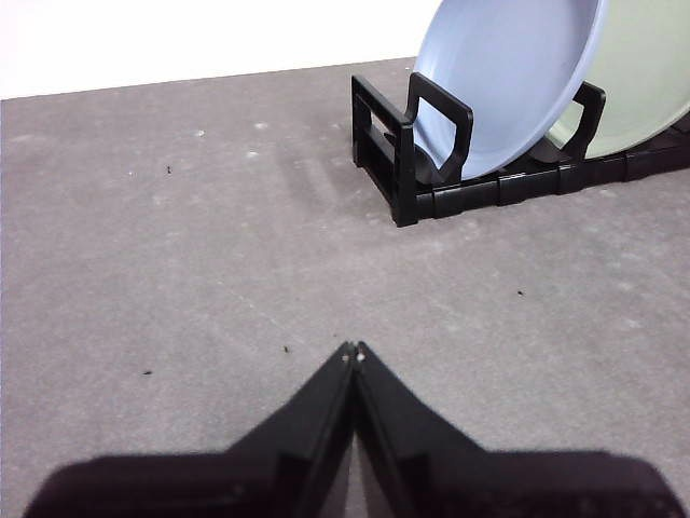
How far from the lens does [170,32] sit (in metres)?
0.64

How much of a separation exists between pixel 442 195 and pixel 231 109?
1.049ft

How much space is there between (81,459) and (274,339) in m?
0.11

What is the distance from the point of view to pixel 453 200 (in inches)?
14.59

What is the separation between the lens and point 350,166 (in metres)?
0.45

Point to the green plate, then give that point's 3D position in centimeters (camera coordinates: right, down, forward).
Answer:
(647, 87), at (23.1, -13.5, 38.5)

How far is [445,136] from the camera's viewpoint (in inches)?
16.79

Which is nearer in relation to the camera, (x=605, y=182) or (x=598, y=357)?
(x=598, y=357)

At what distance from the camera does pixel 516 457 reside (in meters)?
0.06

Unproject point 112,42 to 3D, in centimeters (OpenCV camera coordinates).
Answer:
(-30.6, -27.7, 62.7)

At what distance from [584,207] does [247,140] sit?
32.0 centimetres

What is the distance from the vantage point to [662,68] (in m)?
0.38

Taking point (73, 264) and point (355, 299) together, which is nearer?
point (355, 299)

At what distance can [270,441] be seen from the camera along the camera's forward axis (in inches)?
3.20

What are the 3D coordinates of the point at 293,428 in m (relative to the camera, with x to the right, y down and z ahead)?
(-0.010, 0.030, 0.086)

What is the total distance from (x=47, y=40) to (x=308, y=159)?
0.41 meters

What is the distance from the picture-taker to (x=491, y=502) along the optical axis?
0.05m

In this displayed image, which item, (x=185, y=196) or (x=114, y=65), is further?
(x=114, y=65)

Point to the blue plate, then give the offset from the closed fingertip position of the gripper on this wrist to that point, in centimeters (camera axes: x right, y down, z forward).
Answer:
(507, 76), offset (11.9, -16.9, 24.7)
